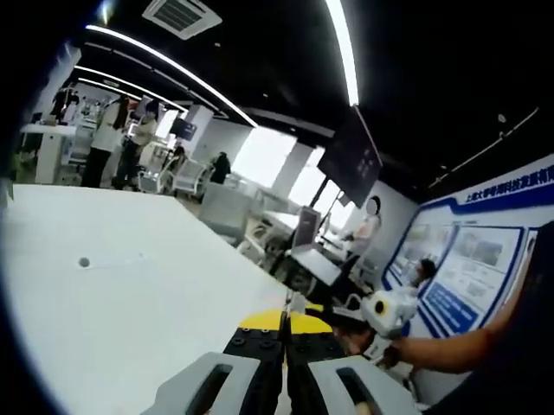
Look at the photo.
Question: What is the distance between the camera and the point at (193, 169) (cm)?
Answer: 256.4 cm

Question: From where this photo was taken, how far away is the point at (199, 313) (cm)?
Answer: 39.9 cm

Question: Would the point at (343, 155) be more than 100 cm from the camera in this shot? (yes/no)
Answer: no

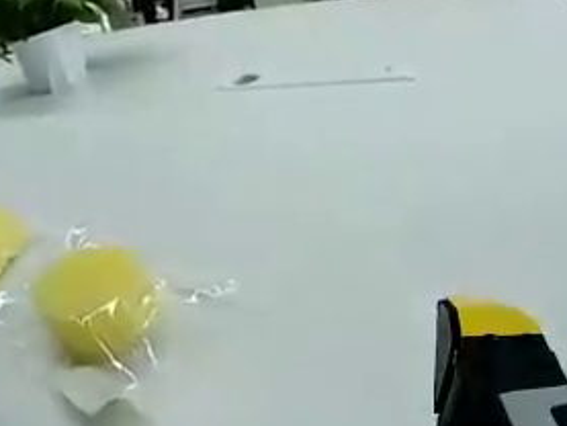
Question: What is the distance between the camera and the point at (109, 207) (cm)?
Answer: 38.9 cm

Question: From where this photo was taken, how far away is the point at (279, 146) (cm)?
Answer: 44.0 cm

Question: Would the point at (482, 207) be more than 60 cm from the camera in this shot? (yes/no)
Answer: no

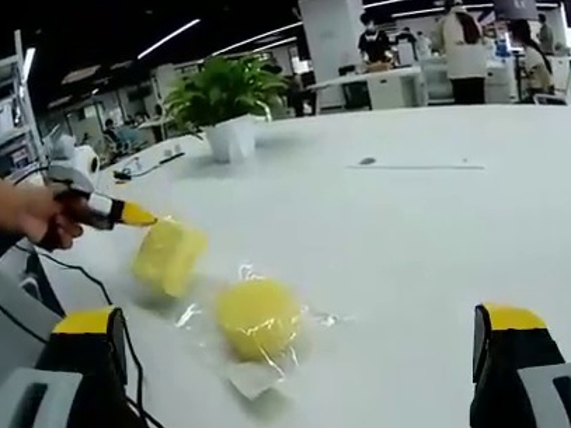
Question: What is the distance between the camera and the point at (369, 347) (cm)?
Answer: 22.9 cm

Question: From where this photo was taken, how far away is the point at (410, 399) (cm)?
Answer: 17.3 cm

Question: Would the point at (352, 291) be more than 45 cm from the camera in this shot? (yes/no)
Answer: no

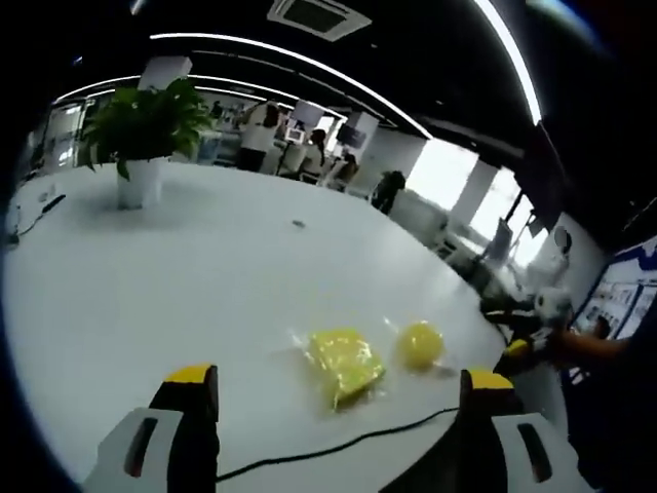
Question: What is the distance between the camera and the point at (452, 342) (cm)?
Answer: 42.0 cm

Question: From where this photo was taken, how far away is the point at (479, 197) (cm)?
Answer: 399.6 cm

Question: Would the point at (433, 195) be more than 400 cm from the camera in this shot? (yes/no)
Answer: yes

